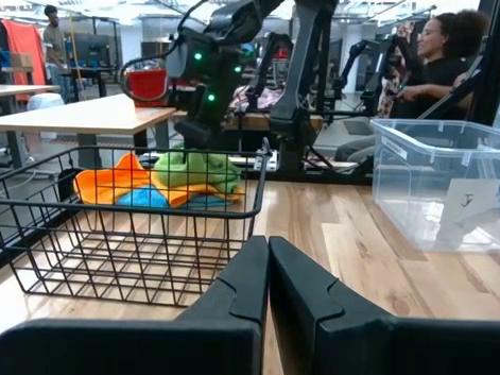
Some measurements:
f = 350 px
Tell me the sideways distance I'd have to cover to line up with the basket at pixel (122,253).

left 17.0cm

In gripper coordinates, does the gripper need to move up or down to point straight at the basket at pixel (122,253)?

down

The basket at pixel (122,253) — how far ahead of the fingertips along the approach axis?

approx. 31.5cm

